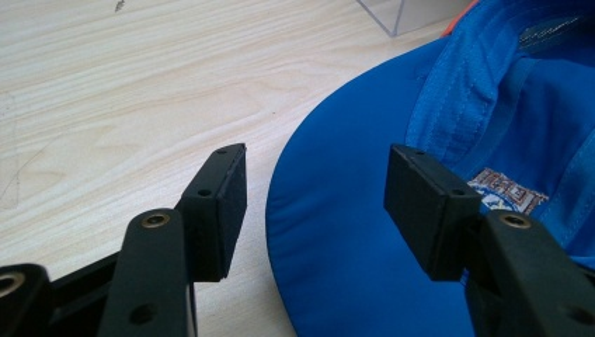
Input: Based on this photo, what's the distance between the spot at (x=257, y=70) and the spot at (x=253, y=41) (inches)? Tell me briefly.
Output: The distance is about 1.1 inches.
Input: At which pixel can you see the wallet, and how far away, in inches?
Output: I don't see any wallet in this image.
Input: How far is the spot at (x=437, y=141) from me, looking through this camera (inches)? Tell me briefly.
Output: The spot at (x=437, y=141) sits about 5.2 inches away.
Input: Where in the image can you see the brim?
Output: (x=337, y=267)
